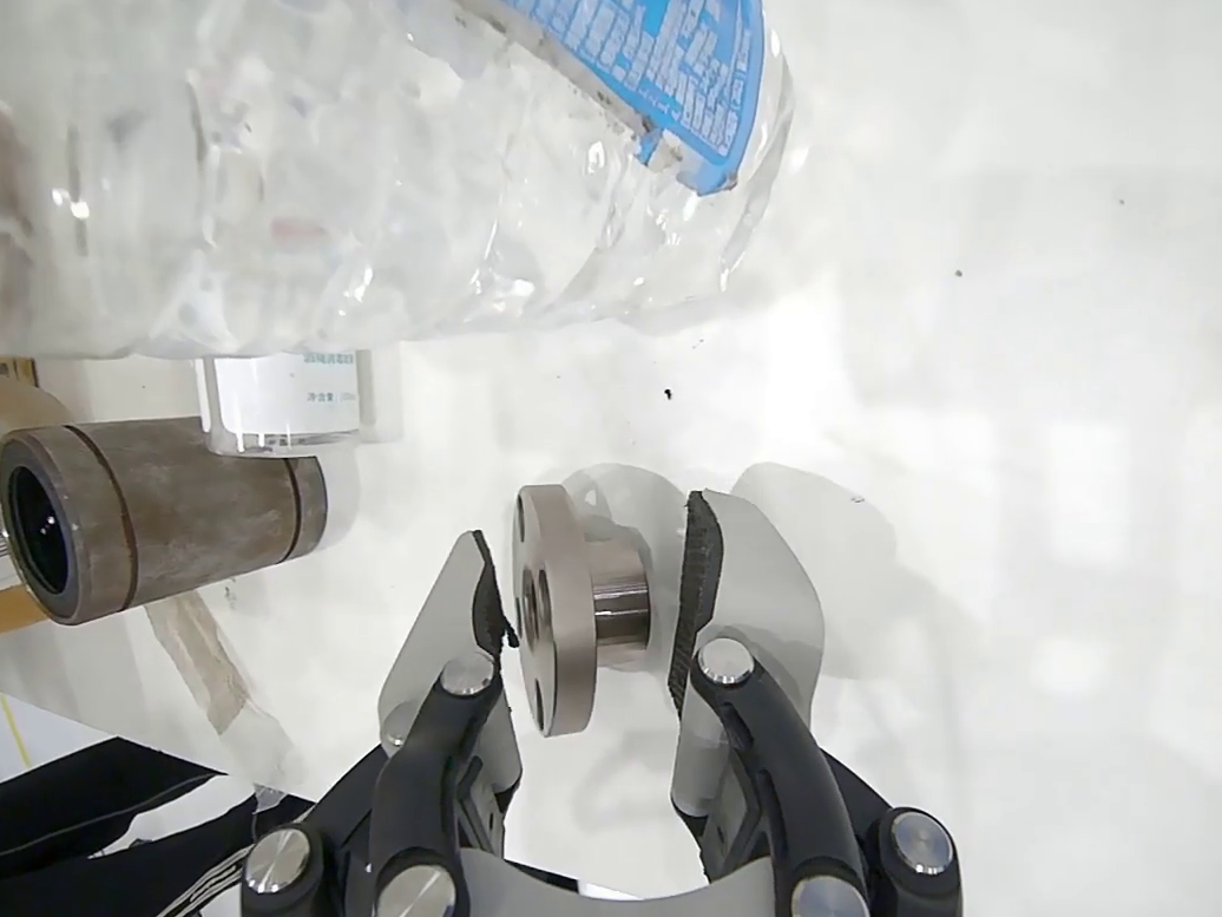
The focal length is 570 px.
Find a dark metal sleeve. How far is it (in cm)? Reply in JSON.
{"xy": [155, 506], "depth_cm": 14.4}
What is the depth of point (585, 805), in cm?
17.2
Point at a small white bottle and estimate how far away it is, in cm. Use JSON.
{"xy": [299, 394], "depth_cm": 14.7}
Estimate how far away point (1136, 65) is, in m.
0.084
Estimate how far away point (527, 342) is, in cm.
14.4
